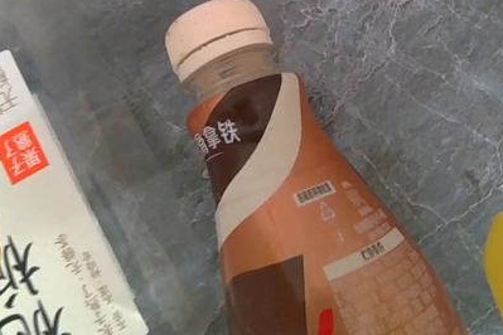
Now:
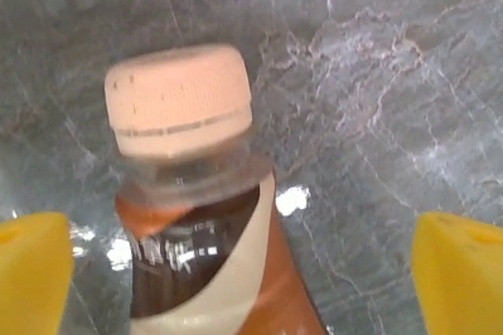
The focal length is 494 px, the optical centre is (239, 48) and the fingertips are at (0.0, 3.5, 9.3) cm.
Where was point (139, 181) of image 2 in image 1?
[196, 97]
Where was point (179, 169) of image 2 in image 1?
[219, 73]
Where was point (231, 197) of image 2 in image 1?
[258, 78]
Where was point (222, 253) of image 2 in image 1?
[262, 121]
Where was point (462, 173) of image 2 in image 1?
[495, 80]
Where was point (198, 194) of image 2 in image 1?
[234, 81]
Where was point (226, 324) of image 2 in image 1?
[275, 175]
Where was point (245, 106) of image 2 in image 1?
[261, 27]
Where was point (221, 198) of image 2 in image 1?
[250, 80]
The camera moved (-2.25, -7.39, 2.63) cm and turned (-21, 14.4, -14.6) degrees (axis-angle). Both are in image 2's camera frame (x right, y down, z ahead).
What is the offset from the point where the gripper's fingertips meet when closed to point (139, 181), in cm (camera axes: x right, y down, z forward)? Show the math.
Same point in image 1: (196, 97)
Lens distortion: small
Corrected for the turn = (196, 97) rotated by (21, -14.4, 14.6) degrees = (73, -120)
Disparity in y = -120 − 181 = -301 px
Pixels from centre = -120 − 48 = -168 px
Depth = (focal length × move down − pixels from centre × move ahead) / disparity = (494 × (-7.39) − (-168) × 2.63) / (-301) = (-3650.66 − (-441.84)) / (-301) = -3208.82 / (-301) = 10.7 cm
Right of the camera = (x − centre x) × depth / focal length = (139 − 239) × 10.7 / 494 = -2.2 cm
Down from the camera = (y − centre y) × depth / focal length = (181 − 48) × 10.7 / 494 = 2.9 cm
Offset = (right, down, depth) − fingertips = (-2.2, 2.9, 10.7) − (0.0, 3.5, 9.3) = (-2.2, -0.6, 1.4) cm
Between the fingers? maybe
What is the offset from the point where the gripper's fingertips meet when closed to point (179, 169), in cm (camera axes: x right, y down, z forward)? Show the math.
Same point in image 1: (219, 73)
Lens distortion: small
Corrected for the turn = (219, 73) rotated by (21, -14.4, 14.6) degrees = (104, -139)
Disparity in y = -139 − 169 = -308 px
Pixels from centre = -139 − 48 = -187 px
Depth = (focal length × move down − pixels from centre × move ahead) / disparity = (494 × (-7.39) − (-187) × 2.63) / (-308) = (-3650.66 − (-491.81)) / (-308) = -3158.85 / (-308) = 10.3 cm
Right of the camera = (x − centre x) × depth / focal length = (179 − 239) × 10.3 / 494 = -1.3 cm
Down from the camera = (y − centre y) × depth / focal length = (169 − 48) × 10.3 / 494 = 2.5 cm
Offset = (right, down, depth) − fingertips = (-1.3, 2.5, 10.3) − (0.0, 3.5, 9.3) = (-1.3, -1.0, 1.0) cm
Between the fingers? maybe
